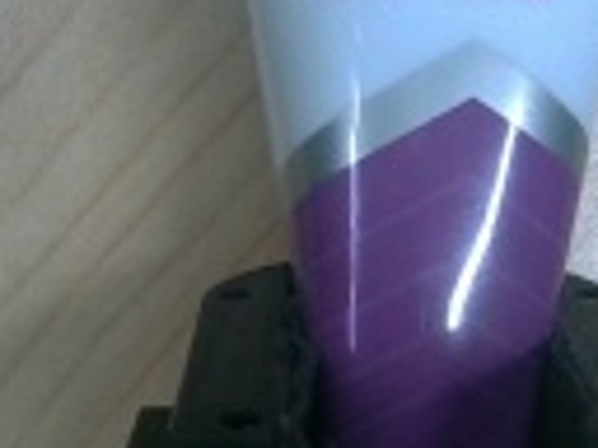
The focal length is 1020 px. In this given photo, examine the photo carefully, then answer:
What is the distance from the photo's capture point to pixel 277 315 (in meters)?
0.088

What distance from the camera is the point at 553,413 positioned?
7.9 centimetres

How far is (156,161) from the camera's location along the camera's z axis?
111 millimetres

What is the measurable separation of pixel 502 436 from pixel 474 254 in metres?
0.015

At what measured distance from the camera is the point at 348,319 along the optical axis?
0.080 m

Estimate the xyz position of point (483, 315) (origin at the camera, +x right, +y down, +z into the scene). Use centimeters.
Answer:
(1.4, 0.7, 7.9)

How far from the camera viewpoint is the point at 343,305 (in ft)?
0.263

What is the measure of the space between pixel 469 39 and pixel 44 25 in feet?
0.169

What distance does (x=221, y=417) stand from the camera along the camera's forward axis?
7.4 centimetres

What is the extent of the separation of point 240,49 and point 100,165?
0.020 metres

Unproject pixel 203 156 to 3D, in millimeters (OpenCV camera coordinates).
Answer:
(-10, -7, 111)

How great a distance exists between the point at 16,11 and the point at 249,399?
55mm

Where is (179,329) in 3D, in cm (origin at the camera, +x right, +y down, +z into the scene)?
(-1.3, 1.2, 11.4)

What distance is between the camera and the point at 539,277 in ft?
0.262

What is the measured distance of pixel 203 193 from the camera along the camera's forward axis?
0.367 ft

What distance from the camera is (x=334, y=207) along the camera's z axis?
3.13 inches
